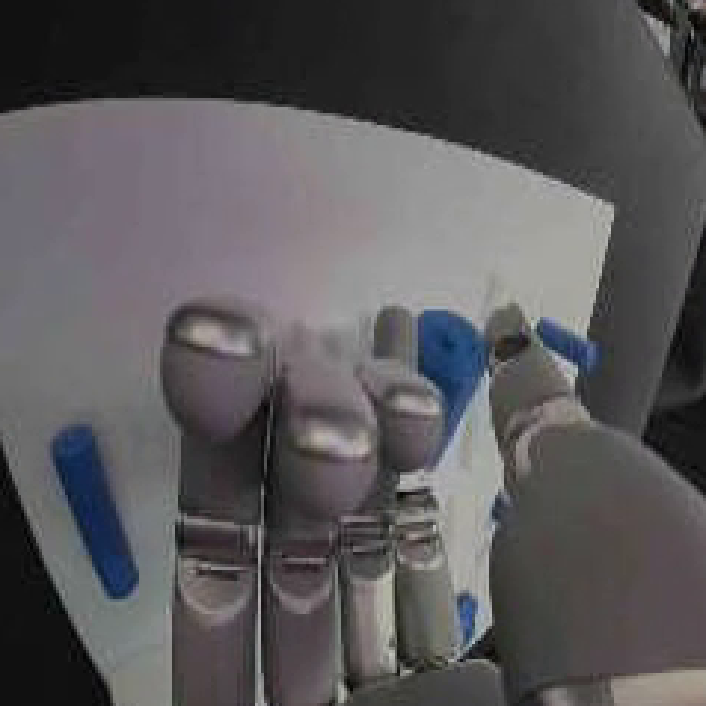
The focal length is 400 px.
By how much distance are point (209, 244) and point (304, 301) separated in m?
0.042

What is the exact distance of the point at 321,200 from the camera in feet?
0.502

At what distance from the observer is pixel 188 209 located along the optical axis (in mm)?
128

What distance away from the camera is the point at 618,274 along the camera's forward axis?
0.324 meters

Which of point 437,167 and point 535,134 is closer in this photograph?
point 437,167

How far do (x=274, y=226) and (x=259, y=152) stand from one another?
22mm

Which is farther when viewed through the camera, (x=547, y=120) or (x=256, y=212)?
(x=547, y=120)

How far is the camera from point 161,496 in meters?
0.146

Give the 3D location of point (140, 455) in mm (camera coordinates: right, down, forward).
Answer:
(-80, 27, 139)

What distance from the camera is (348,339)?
6.93 inches

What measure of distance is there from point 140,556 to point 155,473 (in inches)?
1.22

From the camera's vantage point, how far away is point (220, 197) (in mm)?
133

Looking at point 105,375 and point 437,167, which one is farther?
point 437,167

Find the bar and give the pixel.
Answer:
[93,508]

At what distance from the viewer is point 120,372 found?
0.128 m

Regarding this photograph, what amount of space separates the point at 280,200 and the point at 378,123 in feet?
0.162

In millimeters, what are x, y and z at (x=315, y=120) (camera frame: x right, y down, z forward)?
(-16, -69, 143)

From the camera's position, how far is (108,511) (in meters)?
0.118
